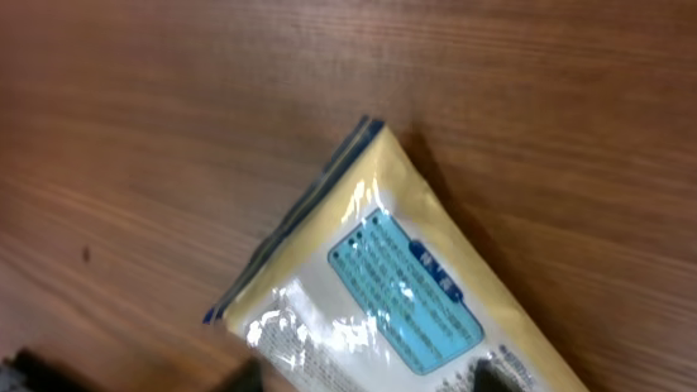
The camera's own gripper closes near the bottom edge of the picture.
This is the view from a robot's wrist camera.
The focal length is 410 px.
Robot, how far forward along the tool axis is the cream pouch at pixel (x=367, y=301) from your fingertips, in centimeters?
That'd be 5.3 cm.
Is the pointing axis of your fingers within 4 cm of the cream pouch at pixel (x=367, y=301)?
yes
